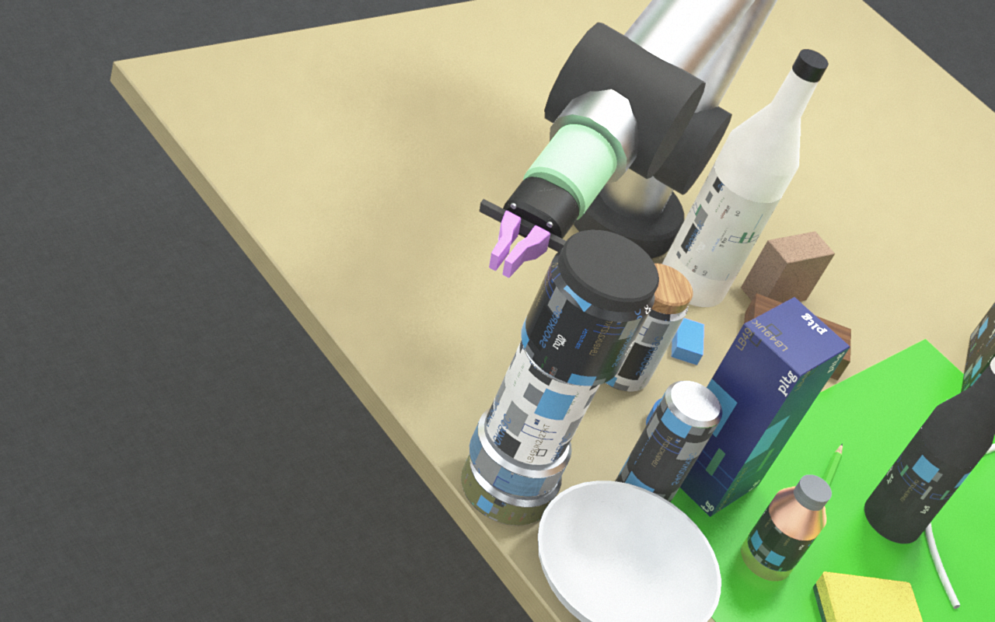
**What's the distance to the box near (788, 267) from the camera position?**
1.65 m.

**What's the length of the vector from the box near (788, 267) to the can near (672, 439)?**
0.37 m.

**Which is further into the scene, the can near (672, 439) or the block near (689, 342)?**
The block.

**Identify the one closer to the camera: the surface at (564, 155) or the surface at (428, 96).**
The surface at (564, 155).

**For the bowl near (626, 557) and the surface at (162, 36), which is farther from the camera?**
The surface at (162, 36).

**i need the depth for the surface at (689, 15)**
1.38 m.

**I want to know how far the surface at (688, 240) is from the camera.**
1.62 m.

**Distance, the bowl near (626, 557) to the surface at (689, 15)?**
0.48 m.

